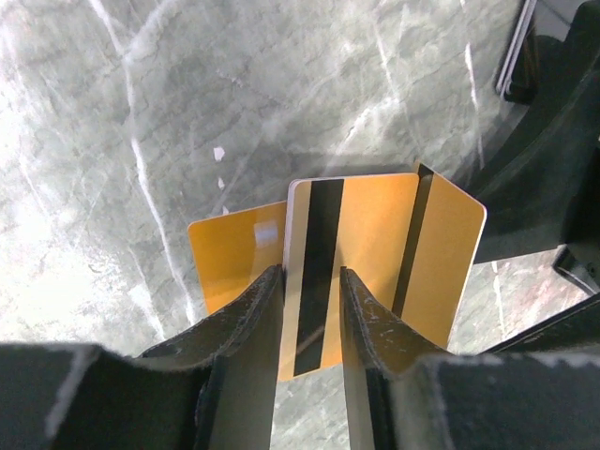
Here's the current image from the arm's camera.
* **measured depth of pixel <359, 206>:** 15cm.
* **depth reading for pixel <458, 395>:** 3cm.
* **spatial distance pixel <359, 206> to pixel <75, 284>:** 10cm.
